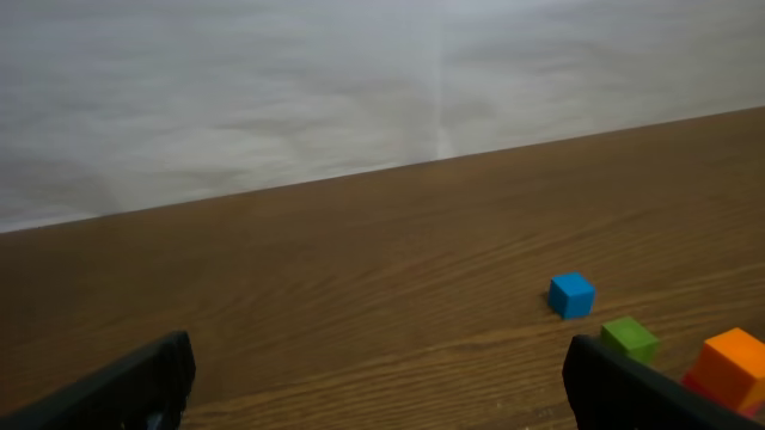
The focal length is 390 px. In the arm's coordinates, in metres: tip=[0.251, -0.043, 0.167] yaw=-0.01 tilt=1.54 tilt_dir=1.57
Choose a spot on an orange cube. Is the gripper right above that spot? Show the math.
Orange cube: pixel (729, 368)
Spot straight below the gripper: below the image
Error right in the image ≈ 0.189 m
Error up in the image ≈ 0.098 m
Image right, in the arm's axes = (cos(yaw), sin(yaw)) = (cos(-0.01), sin(-0.01)) = (1.000, -0.010)
Image up, in the arm's axes = (-sin(yaw), cos(yaw)) = (0.010, 1.000)
Move = error right × image right + error up × image up = 0.189 × (1.000, -0.010) + 0.098 × (0.010, 1.000) = (0.190, 0.096) m
Goal = tip + move = (0.251, -0.043) + (0.190, 0.096) = (0.441, 0.053) m
Distance to move = √(0.190² + 0.096²) = 0.213 m
Lined up (within 0.02 m)? 0.213 ≥ 0.02, so no
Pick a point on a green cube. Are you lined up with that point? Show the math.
Green cube: pixel (625, 336)
Spot straight below the gripper: below the image
Error right in the image ≈ 0.164 m
Error up in the image ≈ 0.150 m
Image right, in the arm's axes = (cos(yaw), sin(yaw)) = (cos(-0.01), sin(-0.01)) = (1.000, -0.010)
Image up, in the arm's axes = (-sin(yaw), cos(yaw)) = (0.010, 1.000)
Move = error right × image right + error up × image up = 0.164 × (1.000, -0.010) + 0.150 × (0.010, 1.000) = (0.166, 0.148) m
Goal = tip + move = (0.251, -0.043) + (0.166, 0.148) = (0.417, 0.105) m
Distance to move = √(0.166² + 0.148²) = 0.222 m
Lined up (within 0.02 m)? 0.222 ≥ 0.02, so no
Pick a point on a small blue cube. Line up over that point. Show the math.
Small blue cube: pixel (571, 292)
Spot straight below the gripper: below the image
Error right in the image ≈ 0.143 m
Error up in the image ≈ 0.200 m
Image right, in the arm's axes = (cos(yaw), sin(yaw)) = (cos(-0.01), sin(-0.01)) = (1.000, -0.010)
Image up, in the arm's axes = (-sin(yaw), cos(yaw)) = (0.010, 1.000)
Move = error right × image right + error up × image up = 0.143 × (1.000, -0.010) + 0.200 × (0.010, 1.000) = (0.145, 0.199) m
Goal = tip + move = (0.251, -0.043) + (0.145, 0.199) = (0.396, 0.156) m
Distance to move = √(0.145² + 0.199²) = 0.246 m
Lined up to begin with (within 0.02 m)? 0.246 ≥ 0.02, so no
